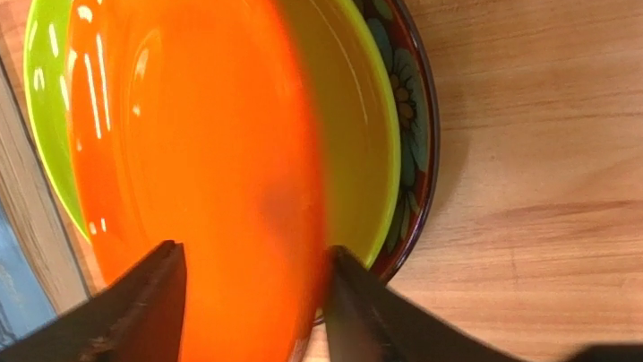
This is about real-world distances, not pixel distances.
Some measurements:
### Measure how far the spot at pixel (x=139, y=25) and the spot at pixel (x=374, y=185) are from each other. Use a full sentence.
The Euclidean distance from the spot at pixel (x=139, y=25) to the spot at pixel (x=374, y=185) measures 7.4 cm.

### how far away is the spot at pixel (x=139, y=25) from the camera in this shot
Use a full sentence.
The estimated depth of the spot at pixel (x=139, y=25) from the camera is 14.7 cm.

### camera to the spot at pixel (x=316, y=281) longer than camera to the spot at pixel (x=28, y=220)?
No

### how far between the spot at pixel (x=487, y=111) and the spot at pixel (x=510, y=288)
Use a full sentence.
The vector from the spot at pixel (x=487, y=111) to the spot at pixel (x=510, y=288) has a length of 5.8 cm.

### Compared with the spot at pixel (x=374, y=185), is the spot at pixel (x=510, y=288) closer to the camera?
No

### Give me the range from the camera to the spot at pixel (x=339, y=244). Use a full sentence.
From where the picture was taken, the spot at pixel (x=339, y=244) is about 13.7 cm away.

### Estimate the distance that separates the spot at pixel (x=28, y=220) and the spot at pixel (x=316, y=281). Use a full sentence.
A string stretched from the spot at pixel (x=28, y=220) to the spot at pixel (x=316, y=281) would measure 19.4 cm.

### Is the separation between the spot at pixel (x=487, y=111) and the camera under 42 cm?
Yes

